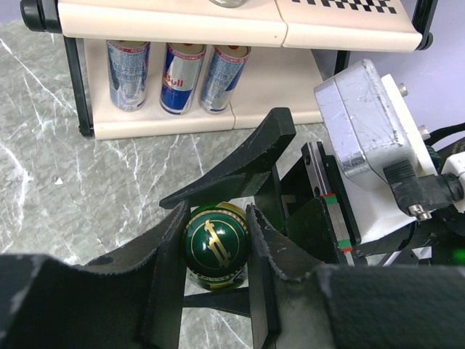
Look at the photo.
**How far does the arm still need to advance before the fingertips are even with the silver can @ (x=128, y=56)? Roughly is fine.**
248 mm.

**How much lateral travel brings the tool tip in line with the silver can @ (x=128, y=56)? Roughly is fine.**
Left by 123 mm.

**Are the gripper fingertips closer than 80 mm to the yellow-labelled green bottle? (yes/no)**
Yes.

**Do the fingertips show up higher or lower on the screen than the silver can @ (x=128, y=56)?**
Lower.

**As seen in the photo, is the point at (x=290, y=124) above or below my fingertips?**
Above.

